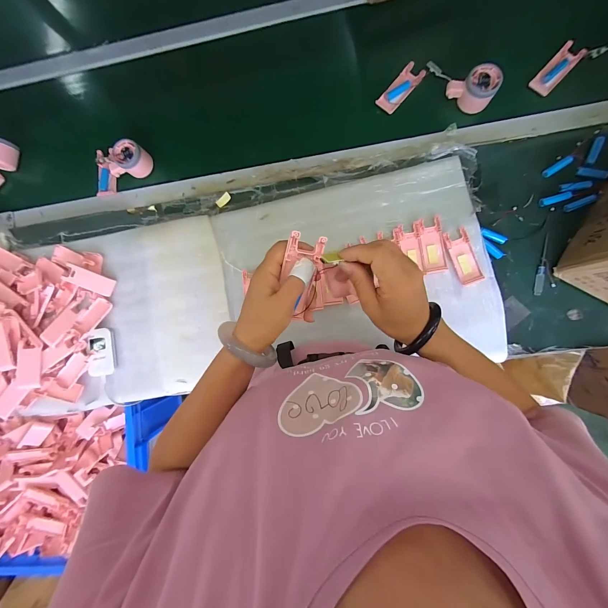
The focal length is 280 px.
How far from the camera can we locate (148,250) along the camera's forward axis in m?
0.580

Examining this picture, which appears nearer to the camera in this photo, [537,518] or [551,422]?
[537,518]

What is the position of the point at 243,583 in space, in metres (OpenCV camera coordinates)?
(-0.034, 0.158, 0.160)

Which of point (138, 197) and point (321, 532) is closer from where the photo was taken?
point (321, 532)

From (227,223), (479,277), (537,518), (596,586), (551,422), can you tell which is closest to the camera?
(596,586)

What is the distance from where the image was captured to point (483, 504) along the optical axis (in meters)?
0.182

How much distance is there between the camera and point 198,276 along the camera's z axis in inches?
22.78

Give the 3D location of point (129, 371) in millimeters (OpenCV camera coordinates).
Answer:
(-365, 141, 592)

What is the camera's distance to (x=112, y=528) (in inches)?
8.89

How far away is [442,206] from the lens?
529 millimetres

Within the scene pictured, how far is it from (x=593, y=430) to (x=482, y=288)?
4.449 feet

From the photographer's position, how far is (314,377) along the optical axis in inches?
11.75

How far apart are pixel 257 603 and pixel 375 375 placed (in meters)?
0.176

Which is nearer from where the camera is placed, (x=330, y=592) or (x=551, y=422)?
(x=330, y=592)

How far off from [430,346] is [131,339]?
0.572 metres

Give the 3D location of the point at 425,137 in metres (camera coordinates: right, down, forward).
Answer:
(0.229, -0.314, 0.534)

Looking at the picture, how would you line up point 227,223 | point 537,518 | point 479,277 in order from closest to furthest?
point 537,518 → point 479,277 → point 227,223

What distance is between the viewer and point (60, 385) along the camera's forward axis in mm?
583

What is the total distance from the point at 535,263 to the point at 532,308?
0.274ft

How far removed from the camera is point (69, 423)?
686 millimetres

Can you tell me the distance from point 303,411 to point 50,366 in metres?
0.612

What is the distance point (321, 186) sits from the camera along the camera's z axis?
0.569 m

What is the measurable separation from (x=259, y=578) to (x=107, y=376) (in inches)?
22.66
